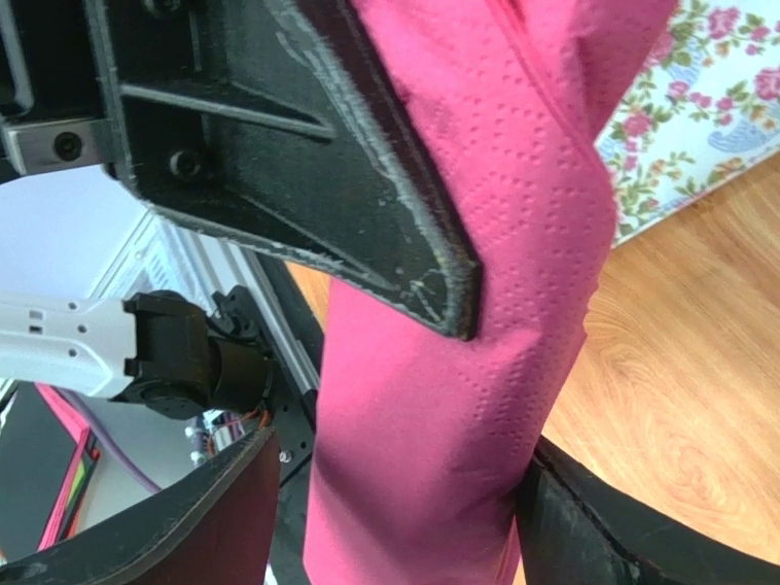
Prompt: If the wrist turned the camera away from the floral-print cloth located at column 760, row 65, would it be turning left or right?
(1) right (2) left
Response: 2

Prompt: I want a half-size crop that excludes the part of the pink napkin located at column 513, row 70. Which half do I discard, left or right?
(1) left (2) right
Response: 2

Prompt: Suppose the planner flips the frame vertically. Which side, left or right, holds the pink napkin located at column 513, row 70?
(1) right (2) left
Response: 1

